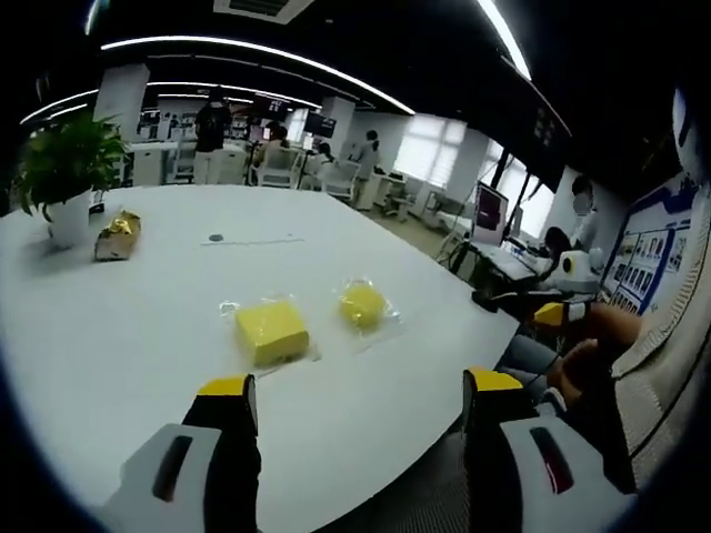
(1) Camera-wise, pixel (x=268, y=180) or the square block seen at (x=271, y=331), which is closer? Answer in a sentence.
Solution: The square block seen at (x=271, y=331) is the nearer one.
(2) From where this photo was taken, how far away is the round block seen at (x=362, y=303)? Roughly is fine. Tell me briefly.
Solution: 16 in.
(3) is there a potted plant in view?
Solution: Yes, there's a green plant in a white pot on the left.
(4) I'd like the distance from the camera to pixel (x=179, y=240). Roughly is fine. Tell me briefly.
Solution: About 18 in.
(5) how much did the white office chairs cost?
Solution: Can't tell from a photo.
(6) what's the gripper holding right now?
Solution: Nothing, the jaws are open and empty.
